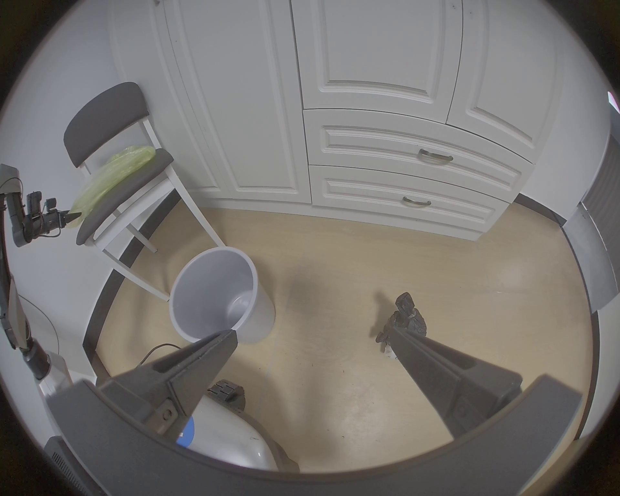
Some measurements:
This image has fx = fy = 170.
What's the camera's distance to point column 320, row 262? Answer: 0.616 metres
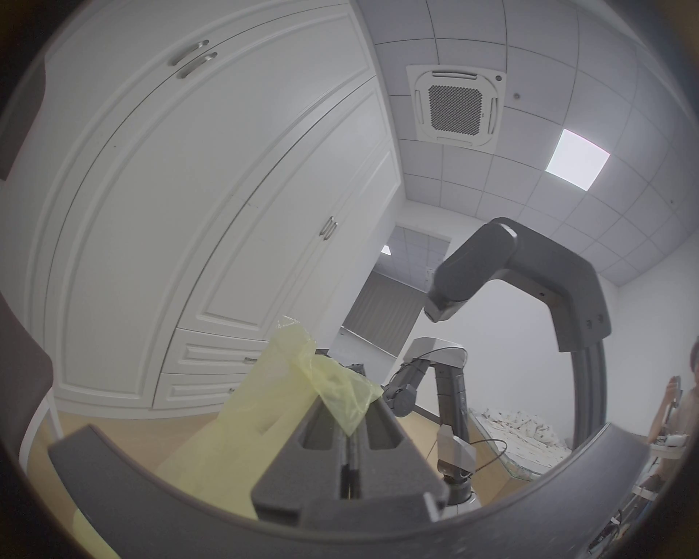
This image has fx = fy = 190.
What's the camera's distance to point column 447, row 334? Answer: 2.195 metres
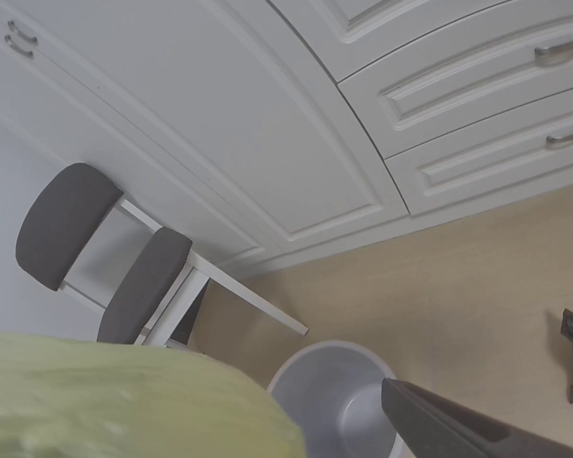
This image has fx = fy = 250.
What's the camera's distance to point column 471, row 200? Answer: 0.538 metres
